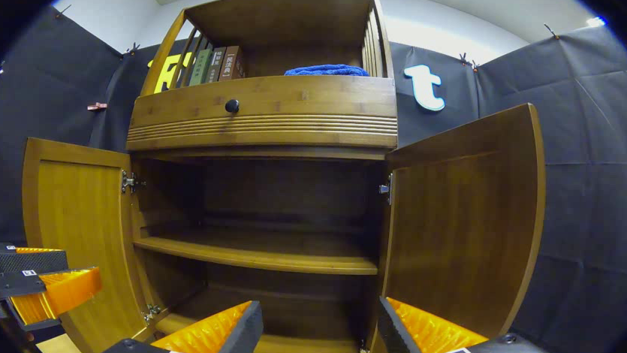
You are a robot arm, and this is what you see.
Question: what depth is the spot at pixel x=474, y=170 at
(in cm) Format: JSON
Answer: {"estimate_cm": 17.2}

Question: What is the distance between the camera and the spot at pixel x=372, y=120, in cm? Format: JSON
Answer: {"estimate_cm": 38.8}

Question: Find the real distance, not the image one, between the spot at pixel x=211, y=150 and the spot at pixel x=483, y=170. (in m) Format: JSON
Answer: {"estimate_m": 0.412}

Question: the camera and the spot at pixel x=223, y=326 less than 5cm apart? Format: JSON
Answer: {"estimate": false}

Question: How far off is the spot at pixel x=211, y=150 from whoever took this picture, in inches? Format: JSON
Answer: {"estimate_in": 16.1}

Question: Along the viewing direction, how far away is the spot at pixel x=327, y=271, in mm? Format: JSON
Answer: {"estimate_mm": 380}

